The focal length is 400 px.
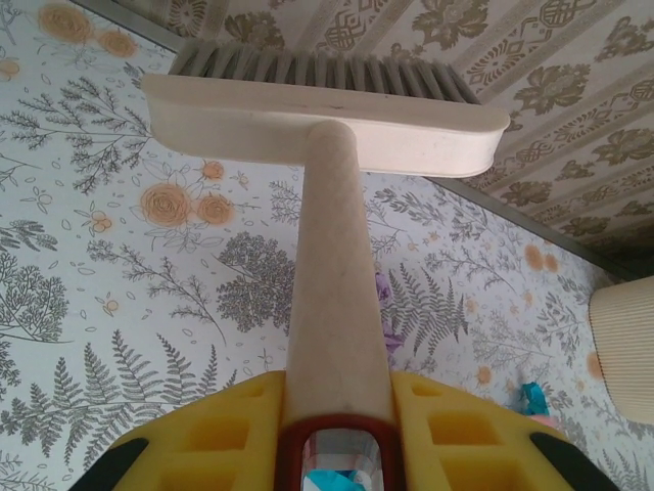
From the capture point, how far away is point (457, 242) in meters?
0.506

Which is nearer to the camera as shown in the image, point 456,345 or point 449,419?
point 449,419

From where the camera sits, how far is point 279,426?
0.071m

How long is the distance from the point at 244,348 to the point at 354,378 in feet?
0.921

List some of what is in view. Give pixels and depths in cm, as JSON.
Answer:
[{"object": "table", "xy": [103, 308], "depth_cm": 29.6}, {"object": "purple scrap", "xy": [393, 344], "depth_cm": 39.9}, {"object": "brush", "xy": [327, 117], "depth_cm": 15.0}]

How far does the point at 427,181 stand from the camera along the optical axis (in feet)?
1.682

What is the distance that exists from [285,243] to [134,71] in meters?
0.210

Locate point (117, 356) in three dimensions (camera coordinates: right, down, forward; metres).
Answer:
(-0.157, 0.081, 0.291)

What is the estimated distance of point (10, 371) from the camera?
259mm

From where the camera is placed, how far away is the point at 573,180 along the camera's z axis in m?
0.536

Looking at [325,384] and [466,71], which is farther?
[466,71]

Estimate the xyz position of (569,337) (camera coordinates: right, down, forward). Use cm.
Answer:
(34.3, 13.0, 56.6)

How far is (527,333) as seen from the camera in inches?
20.56

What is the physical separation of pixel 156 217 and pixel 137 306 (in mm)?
76

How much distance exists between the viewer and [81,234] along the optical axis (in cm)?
30.2

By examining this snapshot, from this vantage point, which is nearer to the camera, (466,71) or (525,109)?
(466,71)

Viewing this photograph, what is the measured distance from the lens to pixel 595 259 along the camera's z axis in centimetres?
66.4

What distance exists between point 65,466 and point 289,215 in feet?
0.854
